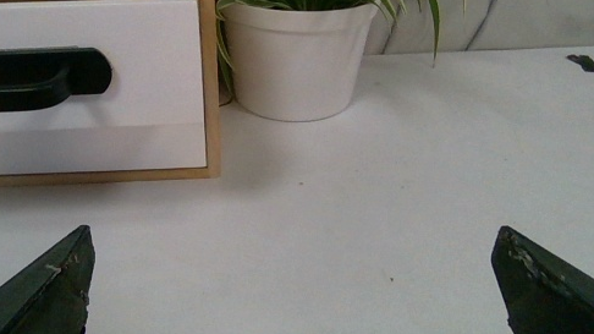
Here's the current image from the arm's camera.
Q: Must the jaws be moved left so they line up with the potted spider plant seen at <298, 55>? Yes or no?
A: No.
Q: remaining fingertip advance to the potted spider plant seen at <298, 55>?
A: 390 millimetres.
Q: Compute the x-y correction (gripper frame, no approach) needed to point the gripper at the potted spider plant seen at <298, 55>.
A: Right by 46 millimetres; down by 114 millimetres.
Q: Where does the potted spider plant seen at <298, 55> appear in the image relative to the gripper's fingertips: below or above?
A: Above.
